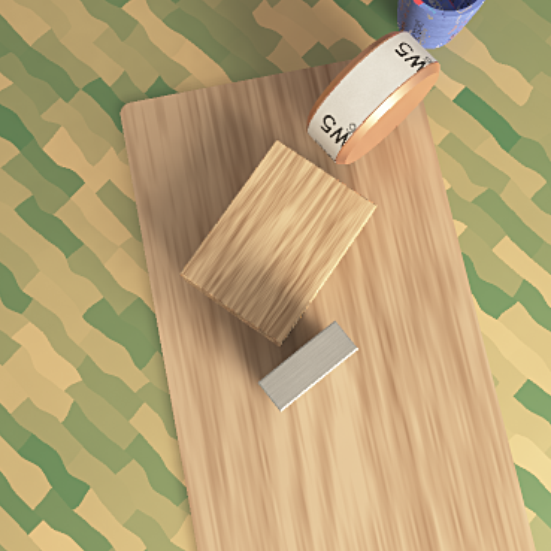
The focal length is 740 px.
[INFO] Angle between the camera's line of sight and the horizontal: 81°
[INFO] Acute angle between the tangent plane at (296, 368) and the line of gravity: 90°
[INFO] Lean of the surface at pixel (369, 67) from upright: 84°
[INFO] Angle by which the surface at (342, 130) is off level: 56°
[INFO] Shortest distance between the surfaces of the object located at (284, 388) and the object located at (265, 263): 9mm
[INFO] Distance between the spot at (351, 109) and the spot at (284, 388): 162mm
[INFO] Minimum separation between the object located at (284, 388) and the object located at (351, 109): 101mm
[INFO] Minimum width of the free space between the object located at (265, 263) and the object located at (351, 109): 8mm
